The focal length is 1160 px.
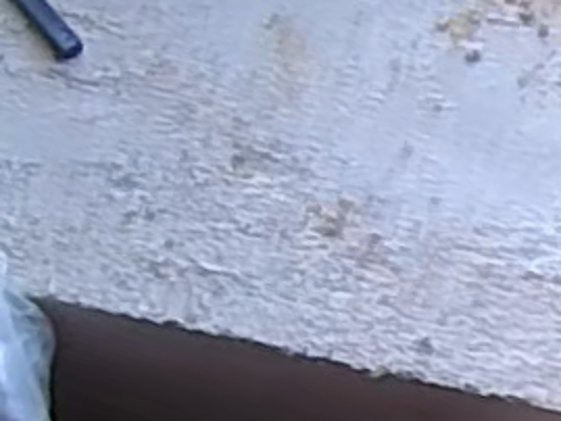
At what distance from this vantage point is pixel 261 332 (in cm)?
34.2

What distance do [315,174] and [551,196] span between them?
0.071 meters

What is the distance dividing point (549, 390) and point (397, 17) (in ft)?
0.399

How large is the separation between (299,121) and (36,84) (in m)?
0.084

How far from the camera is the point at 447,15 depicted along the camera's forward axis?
37.4cm

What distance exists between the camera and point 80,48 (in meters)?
0.361

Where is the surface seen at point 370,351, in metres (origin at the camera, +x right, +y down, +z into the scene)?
(0.025, 0.040, 0.343)

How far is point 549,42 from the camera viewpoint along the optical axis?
37.5 cm

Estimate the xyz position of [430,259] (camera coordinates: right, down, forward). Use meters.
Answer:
(0.044, 0.014, 0.352)

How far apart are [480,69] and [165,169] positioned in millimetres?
104

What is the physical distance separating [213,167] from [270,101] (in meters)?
0.028

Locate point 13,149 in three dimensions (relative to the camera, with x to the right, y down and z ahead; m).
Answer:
(-0.083, -0.019, 0.356)

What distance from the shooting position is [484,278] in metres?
0.352

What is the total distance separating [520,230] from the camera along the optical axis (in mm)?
357

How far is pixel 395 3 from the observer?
0.374m

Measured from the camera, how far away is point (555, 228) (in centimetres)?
35.8

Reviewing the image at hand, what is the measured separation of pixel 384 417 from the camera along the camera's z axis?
2036 millimetres

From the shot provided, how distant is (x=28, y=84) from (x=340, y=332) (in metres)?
0.123
